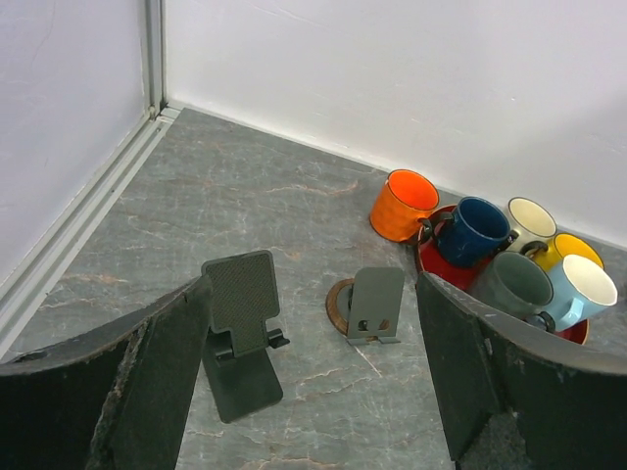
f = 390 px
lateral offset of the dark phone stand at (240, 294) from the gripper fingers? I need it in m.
Around 0.071 m to the left.
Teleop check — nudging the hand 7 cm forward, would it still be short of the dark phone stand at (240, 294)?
yes
